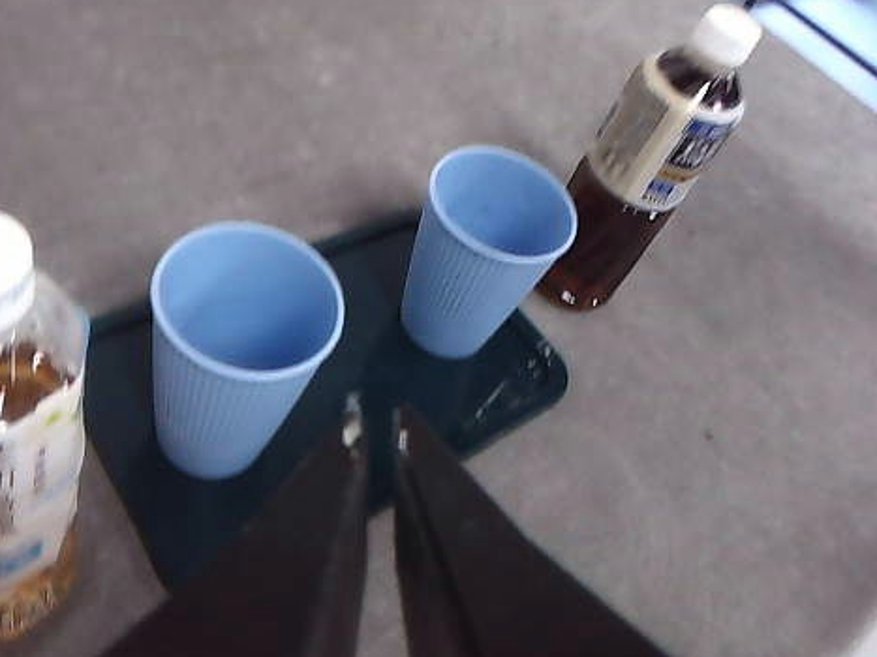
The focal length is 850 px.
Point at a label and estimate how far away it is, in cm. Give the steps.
Location: (658, 141)
Opposite edges: (611, 110), (702, 165)
Span in pixels = sqrt((702 - 611)^2 + (165 - 110)^2) = 106 px
Physical span: about 6.0 cm
Distance = focal length * physical span / span in pixels = 850 * 6.0 / 106 = 48.1 cm
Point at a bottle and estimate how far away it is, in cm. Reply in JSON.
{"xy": [678, 107], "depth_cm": 46.1}
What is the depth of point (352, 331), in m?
0.51
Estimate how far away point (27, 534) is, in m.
0.29
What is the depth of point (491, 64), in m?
0.77
